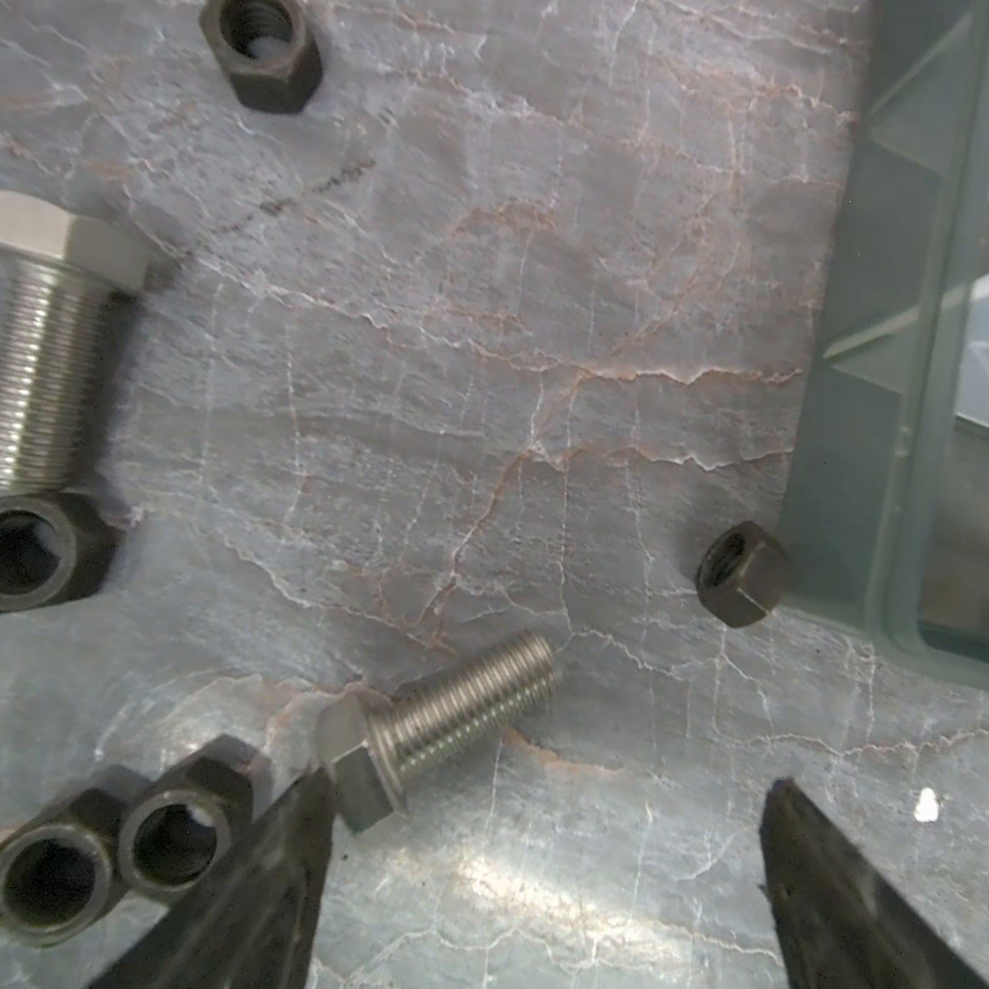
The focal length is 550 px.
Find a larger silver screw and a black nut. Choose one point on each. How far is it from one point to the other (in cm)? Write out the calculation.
Larger silver screw: at (80, 259), depth ≈ 10.0 cm
Black nut: at (36, 544), depth ≈ 11.4 cm
Offset across the image ≈ 5.4 cm
Depth offset = 11.4 - 10.0 = 1.4 cm
Total distance = √(offset across the image² + depth offset²) = √(5.4² + 1.4²) = 5.6 cm
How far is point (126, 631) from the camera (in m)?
0.117
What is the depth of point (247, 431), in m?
0.123
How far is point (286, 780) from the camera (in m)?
0.121
